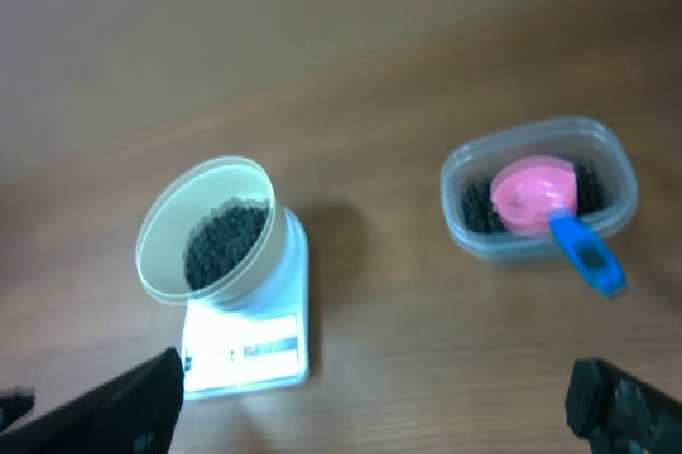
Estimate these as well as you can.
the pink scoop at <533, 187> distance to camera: 38.7 centimetres.
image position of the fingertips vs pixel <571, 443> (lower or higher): Higher.
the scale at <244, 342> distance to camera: 43.7 centimetres.
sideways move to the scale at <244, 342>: 14.9 centimetres to the left.
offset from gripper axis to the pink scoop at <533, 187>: 14.1 centimetres to the right, 5.6 centimetres down.
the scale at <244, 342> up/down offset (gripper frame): 22.4 centimetres down.
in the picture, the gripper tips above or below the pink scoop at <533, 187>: Below.
